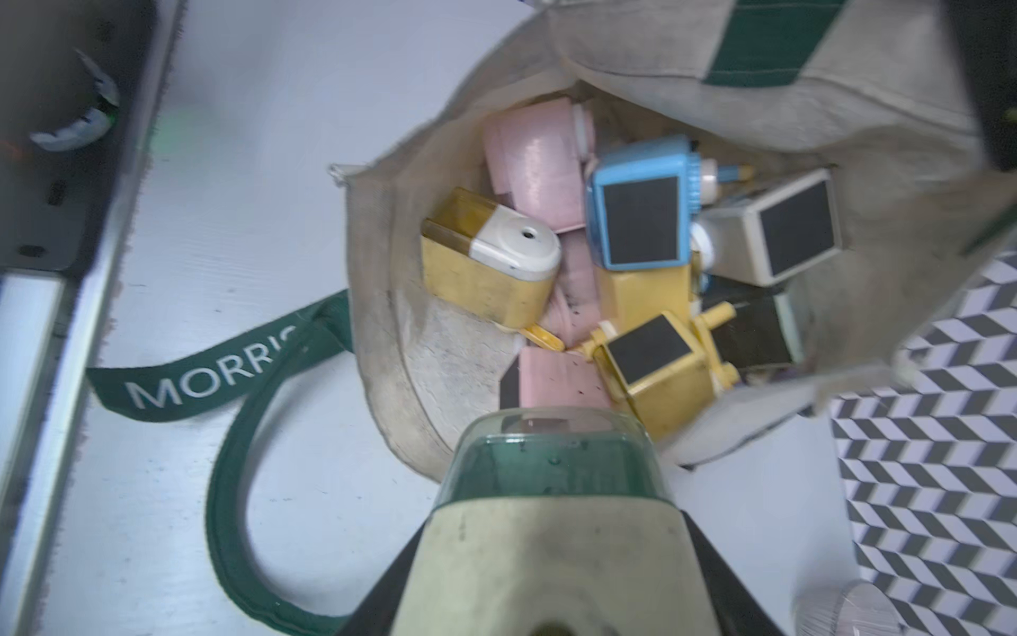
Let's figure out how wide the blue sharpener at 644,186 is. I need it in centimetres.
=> About 5.9 cm.
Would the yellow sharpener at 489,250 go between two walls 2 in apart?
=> No.
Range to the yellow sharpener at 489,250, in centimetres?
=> About 20.6 cm.
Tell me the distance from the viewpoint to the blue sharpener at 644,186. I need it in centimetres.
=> About 18.6 cm.
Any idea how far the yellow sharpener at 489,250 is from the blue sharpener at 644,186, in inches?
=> About 3.5 in.
